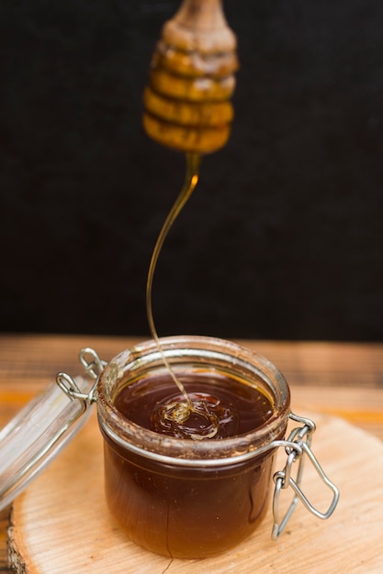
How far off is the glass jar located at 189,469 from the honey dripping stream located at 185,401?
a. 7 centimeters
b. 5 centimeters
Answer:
b
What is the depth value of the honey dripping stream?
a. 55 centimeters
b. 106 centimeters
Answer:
a
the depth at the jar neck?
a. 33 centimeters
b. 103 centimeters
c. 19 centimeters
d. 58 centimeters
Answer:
d
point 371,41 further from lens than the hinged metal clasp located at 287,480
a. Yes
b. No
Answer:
a
